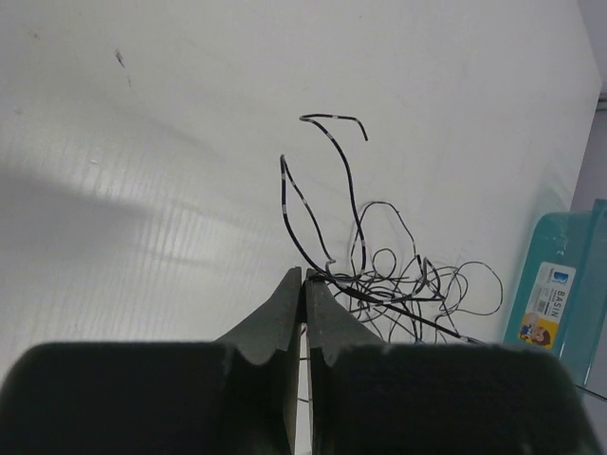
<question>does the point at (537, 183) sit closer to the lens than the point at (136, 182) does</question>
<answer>no</answer>
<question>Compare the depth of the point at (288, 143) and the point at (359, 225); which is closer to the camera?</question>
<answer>point at (288, 143)</answer>
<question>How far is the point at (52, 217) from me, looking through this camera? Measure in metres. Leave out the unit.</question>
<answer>0.176</answer>
